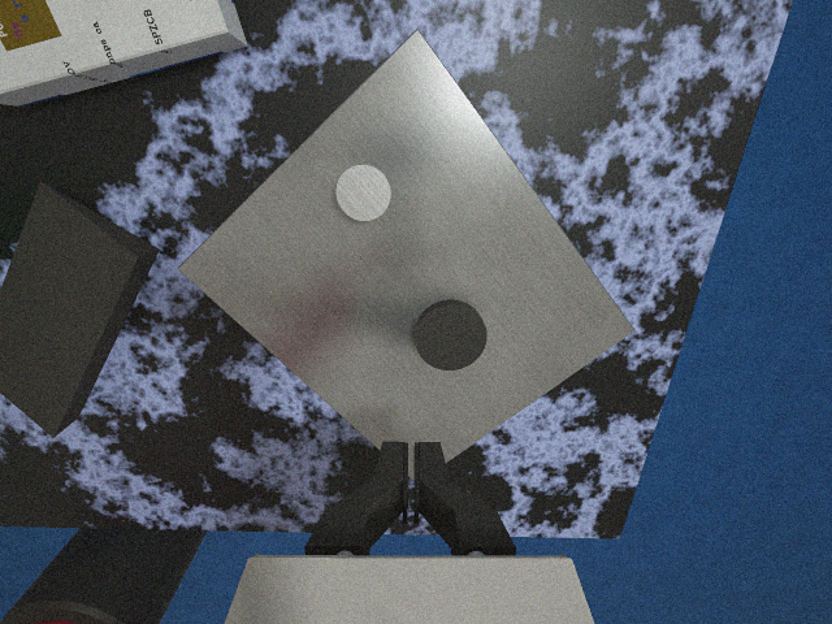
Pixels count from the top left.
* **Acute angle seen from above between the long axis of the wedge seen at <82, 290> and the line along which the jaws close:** 56°
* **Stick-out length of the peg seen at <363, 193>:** 0.009 meters
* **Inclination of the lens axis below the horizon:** 69°
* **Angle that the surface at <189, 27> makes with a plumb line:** 90°
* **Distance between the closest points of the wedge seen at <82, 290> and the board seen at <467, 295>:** 0.016 meters
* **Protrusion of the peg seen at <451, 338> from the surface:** 0.007 meters
